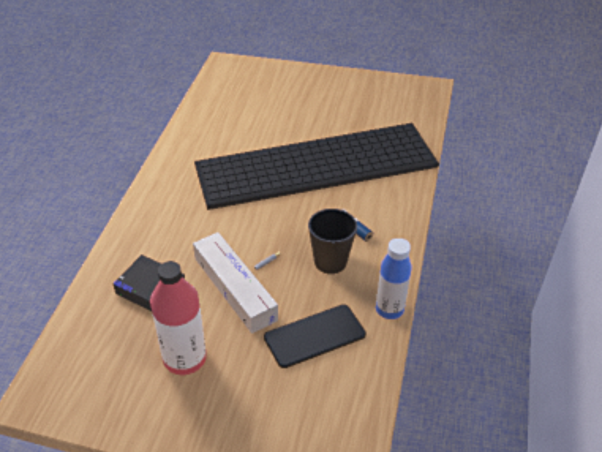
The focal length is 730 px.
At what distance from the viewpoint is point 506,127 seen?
263.3 cm

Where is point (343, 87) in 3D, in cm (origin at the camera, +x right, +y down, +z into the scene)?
(8.9, -29.2, 156.2)

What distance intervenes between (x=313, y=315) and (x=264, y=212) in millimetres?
251

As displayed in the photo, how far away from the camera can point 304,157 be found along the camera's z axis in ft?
4.480

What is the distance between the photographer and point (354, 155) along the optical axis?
136.9 centimetres

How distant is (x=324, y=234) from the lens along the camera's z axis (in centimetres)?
118.9

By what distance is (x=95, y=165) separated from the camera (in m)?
2.473

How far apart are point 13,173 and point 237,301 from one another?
1652mm

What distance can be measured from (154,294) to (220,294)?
0.204 metres

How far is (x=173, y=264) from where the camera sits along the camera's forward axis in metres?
0.929

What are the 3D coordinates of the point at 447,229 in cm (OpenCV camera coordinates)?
(44.4, 1.3, 225.7)

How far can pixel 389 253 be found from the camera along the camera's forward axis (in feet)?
3.392

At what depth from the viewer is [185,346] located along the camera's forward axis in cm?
98.7

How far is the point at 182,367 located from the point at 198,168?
45.1 centimetres

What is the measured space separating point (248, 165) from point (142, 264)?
30.8 centimetres

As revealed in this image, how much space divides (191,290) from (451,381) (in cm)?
108.9

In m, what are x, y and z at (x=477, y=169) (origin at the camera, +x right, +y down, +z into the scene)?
(0.580, -0.184, 2.463)

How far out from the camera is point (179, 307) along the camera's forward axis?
3.076ft

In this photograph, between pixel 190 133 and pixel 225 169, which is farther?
pixel 190 133
